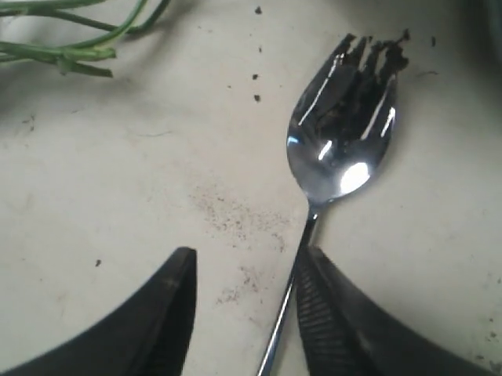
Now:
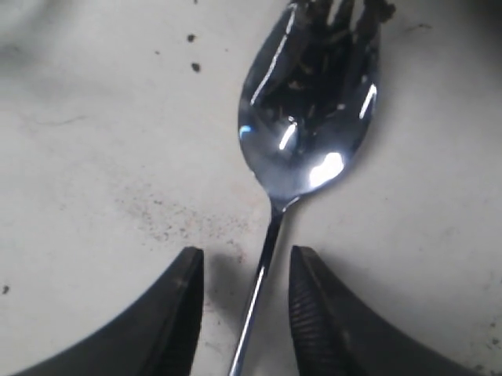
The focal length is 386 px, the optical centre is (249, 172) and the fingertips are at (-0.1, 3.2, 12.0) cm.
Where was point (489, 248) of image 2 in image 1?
[487, 253]
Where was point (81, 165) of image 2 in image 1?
[165, 168]
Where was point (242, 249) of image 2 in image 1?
[284, 241]
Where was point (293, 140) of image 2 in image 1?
[329, 154]
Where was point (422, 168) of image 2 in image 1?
[431, 182]
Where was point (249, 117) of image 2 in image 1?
[297, 133]
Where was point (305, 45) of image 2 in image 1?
[341, 85]
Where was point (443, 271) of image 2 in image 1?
[447, 270]
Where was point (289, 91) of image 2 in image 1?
[328, 117]
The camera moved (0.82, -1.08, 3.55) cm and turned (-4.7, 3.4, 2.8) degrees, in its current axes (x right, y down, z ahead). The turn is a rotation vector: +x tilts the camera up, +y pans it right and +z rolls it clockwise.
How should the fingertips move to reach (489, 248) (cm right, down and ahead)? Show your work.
Same point in image 1: (487, 253)
Lens distortion: small
With the camera's turn undone = (487, 253) rotated by (4.7, -3.4, -2.8) degrees = (457, 208)
Disparity in y = 208 - 248 = -40 px
Pixels from centre = 208 - 172 = 36 px
Depth = (focal length · move down - pixels from centre · move ahead) / disparity = (386 · (-1.08) - 36 · 3.55) / (-40) = (-416.88 - 127.8) / (-40) = -544.68 / (-40) = 13.6 cm
Right of the camera = (x - centre x) · depth / focal length = (489 - 249) · 13.6 / 386 = 8.5 cm
Down from the camera = (y - centre y) · depth / focal length = (248 - 172) · 13.6 / 386 = 2.7 cm
From the fingertips = (right, down, depth) - fingertips = (8.5, 2.7, 13.6) - (-0.1, 3.2, 12.0) = (8.6, -0.5, 1.6) cm
If I closed now, would that point be between the fingertips? no
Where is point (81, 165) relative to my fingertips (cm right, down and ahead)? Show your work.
Same point in image 1: (165, 168)
Lens distortion: small
With the camera's turn undone = (165, 168) rotated by (4.7, -3.4, -2.8) degrees = (139, 141)
Disparity in x = 139 - 81 = 58 px
Pixels from centre = 139 - 249 = -110 px
Depth = (focal length · move right - pixels from centre · move ahead) / disparity = (386 · 0.82 - (-110) · 3.55) / 58 = (316.52 - (-390.5)) / 58 = 707.02 / 58 = 12.2 cm
Right of the camera = (x - centre x) · depth / focal length = (81 - 249) · 12.2 / 386 = -5.3 cm
Down from the camera = (y - centre y) · depth / focal length = (165 - 172) · 12.2 / 386 = -0.2 cm
From the fingertips = (right, down, depth) - fingertips = (-5.3, -0.2, 12.2) - (-0.1, 3.2, 12.0) = (-5.2, -3.4, 0.2) cm
If I closed now, would that point be between the fingertips? no
